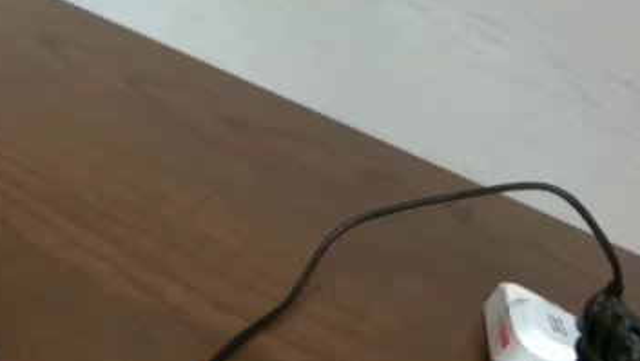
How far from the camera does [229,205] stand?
1.401 ft

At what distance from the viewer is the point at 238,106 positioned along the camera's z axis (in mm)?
568

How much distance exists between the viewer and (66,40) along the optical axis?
21.45 inches

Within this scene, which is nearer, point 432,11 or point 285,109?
point 432,11

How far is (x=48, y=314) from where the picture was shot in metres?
0.29

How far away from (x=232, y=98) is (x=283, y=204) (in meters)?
0.17

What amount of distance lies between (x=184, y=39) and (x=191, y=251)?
1.052 feet

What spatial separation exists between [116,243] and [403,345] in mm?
188

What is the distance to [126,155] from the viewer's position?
429 mm

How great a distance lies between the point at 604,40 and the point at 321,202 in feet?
0.99

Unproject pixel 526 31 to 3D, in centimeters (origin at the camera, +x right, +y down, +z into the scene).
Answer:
(19.0, -13.8, 55.7)

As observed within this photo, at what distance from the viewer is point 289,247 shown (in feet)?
1.36

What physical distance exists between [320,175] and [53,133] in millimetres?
220

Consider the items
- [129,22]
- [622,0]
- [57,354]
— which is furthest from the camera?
[129,22]

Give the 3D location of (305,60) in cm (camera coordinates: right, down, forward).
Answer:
(-1.6, -12.3, 60.4)

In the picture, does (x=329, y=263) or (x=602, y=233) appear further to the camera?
(x=602, y=233)

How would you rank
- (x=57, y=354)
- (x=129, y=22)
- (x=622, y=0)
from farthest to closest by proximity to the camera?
(x=129, y=22) → (x=622, y=0) → (x=57, y=354)

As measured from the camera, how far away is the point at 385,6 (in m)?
0.57

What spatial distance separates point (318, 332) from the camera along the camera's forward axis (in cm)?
35.6

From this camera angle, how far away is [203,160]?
0.46m

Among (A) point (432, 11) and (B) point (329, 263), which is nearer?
(B) point (329, 263)

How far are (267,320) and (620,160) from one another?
0.42 meters

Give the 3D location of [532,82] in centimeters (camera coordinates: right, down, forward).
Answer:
(20.2, -9.4, 57.8)
